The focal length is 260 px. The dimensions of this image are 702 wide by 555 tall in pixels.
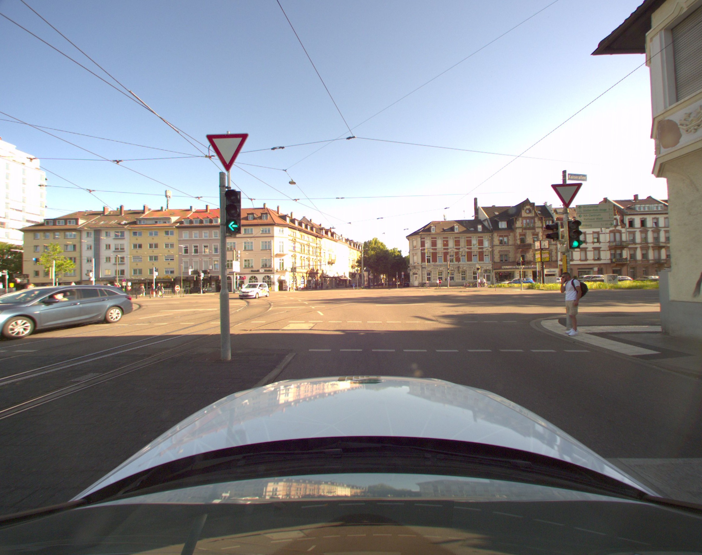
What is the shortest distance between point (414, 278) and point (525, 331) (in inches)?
2007

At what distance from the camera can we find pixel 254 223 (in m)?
56.6

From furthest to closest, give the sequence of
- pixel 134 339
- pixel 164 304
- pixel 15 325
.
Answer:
pixel 164 304 > pixel 15 325 > pixel 134 339

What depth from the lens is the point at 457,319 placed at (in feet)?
32.6

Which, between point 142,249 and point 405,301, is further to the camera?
point 142,249

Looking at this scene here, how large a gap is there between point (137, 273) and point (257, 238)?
27.4 meters

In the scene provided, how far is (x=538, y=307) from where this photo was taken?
1334 centimetres

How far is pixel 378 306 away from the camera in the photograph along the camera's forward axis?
1452 cm

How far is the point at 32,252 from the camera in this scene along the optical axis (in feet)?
189

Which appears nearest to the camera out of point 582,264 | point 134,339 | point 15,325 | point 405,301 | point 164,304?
point 134,339

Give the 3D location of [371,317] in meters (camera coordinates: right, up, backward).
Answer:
(0.60, -1.62, -10.36)

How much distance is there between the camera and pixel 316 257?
72345 millimetres

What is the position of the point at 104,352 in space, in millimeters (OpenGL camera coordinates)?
(-5381, -1607, -5622)

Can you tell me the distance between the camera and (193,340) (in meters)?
6.64

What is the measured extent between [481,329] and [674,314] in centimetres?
408

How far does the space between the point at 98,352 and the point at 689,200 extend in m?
13.2

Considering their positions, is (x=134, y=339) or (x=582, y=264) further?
(x=582, y=264)

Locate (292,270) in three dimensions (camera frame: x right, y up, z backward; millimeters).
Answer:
(-14020, 1235, -57757)

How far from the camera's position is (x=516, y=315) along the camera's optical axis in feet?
34.9

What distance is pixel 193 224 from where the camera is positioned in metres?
56.9

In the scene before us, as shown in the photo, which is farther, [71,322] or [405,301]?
[405,301]

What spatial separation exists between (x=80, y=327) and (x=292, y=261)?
2026 inches

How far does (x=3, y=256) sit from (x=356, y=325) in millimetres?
100564
